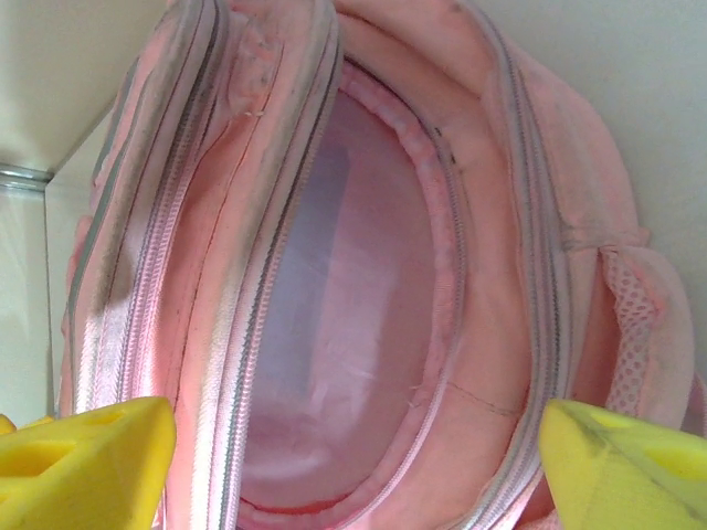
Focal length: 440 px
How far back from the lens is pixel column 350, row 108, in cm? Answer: Close to 18.3 cm.
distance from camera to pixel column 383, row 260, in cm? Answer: It's 18.7 cm away.
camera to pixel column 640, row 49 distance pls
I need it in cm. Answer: Depth: 19.6 cm.
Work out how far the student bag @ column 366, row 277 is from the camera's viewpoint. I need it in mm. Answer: Roughly 189 mm.
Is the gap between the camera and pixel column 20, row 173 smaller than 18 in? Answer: no
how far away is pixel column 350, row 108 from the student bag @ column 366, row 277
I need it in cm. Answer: That's roughly 7.2 cm.
